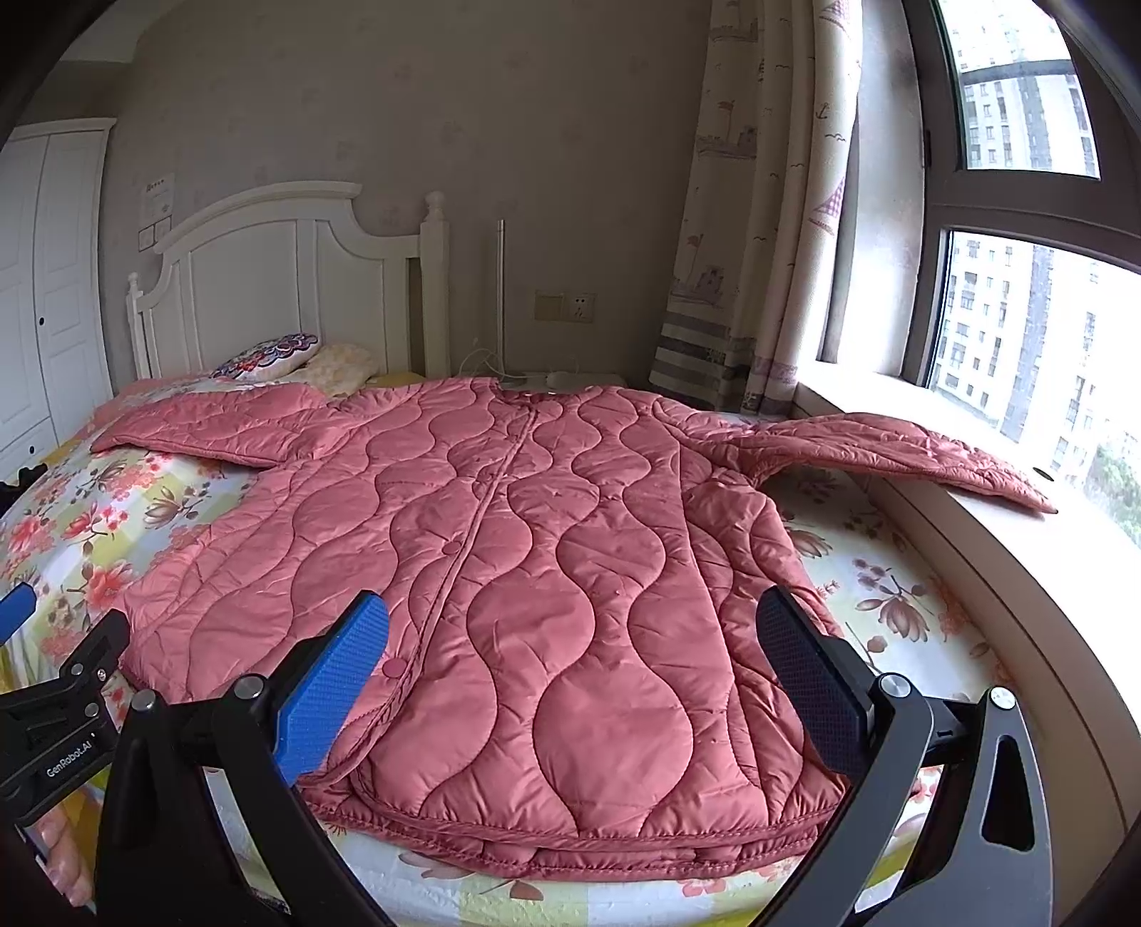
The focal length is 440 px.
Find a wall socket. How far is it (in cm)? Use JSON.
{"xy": [553, 307], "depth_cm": 127.2}
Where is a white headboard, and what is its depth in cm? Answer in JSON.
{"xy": [279, 259], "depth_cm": 110.7}
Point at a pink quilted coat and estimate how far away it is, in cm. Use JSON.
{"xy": [572, 703], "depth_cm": 20.1}
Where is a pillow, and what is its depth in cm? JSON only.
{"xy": [271, 359], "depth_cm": 93.3}
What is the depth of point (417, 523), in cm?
33.6
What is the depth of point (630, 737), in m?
0.18
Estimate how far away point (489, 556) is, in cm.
30.6
